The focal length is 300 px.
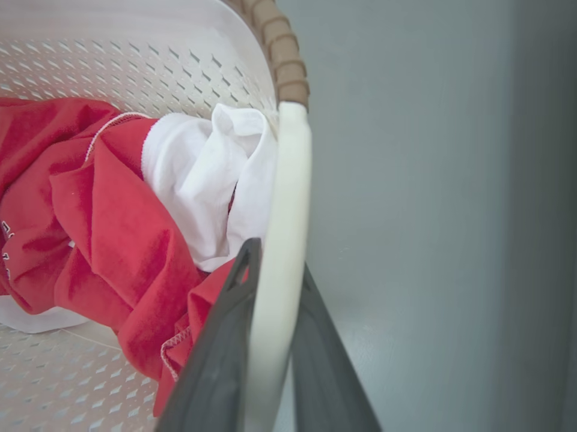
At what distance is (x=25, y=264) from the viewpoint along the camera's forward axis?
0.586 feet

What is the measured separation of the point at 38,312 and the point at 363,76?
11.66 inches

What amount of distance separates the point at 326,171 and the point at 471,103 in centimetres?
11.2

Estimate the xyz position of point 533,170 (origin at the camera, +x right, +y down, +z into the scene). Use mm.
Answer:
(166, -31, 201)

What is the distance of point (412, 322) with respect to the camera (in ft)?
0.656

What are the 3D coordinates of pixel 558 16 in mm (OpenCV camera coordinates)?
(193, -143, 211)

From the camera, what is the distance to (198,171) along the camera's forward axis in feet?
0.563

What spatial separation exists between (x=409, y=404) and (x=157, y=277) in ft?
0.612

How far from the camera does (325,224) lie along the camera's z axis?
0.221 m

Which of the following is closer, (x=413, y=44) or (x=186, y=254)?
(x=186, y=254)

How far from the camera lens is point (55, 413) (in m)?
0.164

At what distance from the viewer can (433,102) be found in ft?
0.723

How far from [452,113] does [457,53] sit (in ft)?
0.150

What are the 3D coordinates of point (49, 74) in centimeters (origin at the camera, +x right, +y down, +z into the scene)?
(-17.0, -10.1, 20.5)

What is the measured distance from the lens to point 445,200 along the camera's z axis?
0.209 m

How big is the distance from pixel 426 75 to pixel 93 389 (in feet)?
1.056

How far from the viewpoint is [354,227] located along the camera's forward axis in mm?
218

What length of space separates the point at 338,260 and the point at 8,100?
0.271 m

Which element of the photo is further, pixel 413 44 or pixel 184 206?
pixel 413 44

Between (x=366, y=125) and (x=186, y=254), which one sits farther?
(x=366, y=125)

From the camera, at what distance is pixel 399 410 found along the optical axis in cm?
19.3
